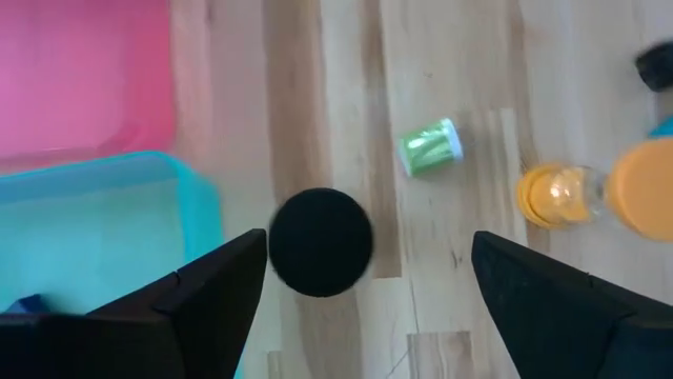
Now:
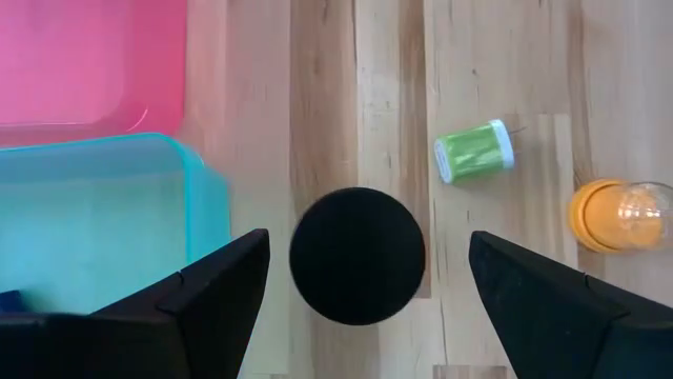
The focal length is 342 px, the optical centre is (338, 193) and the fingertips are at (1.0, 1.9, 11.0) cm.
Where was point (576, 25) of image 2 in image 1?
[517, 30]
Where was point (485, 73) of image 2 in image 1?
[438, 76]
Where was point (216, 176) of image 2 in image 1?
[206, 183]
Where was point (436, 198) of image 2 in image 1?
[402, 188]
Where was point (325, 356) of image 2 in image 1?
[312, 329]
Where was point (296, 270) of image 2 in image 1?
[275, 259]
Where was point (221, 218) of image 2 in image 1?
[214, 220]
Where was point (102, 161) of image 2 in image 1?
[104, 177]
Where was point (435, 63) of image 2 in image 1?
[394, 71]
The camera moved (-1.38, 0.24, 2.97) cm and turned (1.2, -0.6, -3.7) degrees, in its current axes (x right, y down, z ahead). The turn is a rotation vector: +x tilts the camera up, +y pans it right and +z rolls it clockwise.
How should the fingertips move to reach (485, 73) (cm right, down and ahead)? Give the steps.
Same point in image 1: (438, 76)
Lens distortion: small
Without the rotation = (438, 76) rotated by (-1.2, 0.6, 3.7) degrees = (448, 90)
Parallax in x = 448 − 485 = -37 px
Pixels from centre = 448 − 338 = 110 px
Depth = (focal length × move right − pixels from centre × move ahead) ÷ parallax = (342 × (-1.38) − 110 × 2.97) ÷ (-37) = (-471.96 − 326.7) ÷ (-37) = -798.66 ÷ (-37) = 21.6 cm
Right of the camera = (x − centre x) × depth ÷ focal length = (485 − 338) × 21.6 ÷ 342 = 9.3 cm
Down from the camera = (y − centre y) × depth ÷ focal length = (73 − 193) × 21.6 ÷ 342 = -7.6 cm
Offset = (right, down, depth) − fingertips = (9.3, -7.6, 21.6) − (1.0, 1.9, 11.0) = (8.3, -9.5, 10.6) cm
Is that point where the fingertips would close? no
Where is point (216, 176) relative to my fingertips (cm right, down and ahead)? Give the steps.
Same point in image 1: (206, 183)
Lens distortion: small
Without the rotation = (206, 183) rotated by (-1.2, 0.6, 3.7) degrees = (211, 182)
Parallax in y = 182 − 176 = 6 px, too small to triangulate
Estimated depth ≈ 21.5 cm
Right of the camera = (x − centre x) × depth ÷ focal length = (216 − 338) × 21.5 ÷ 342 = -7.7 cm
Down from the camera = (y − centre y) × depth ÷ focal length = (176 − 193) × 21.5 ÷ 342 = -1.1 cm
Offset = (right, down, depth) − fingertips = (-7.7, -1.1, 21.5) − (1.0, 1.9, 11.0) = (-8.7, -3.0, 10.5) cm
Is that point where the fingertips would close? no
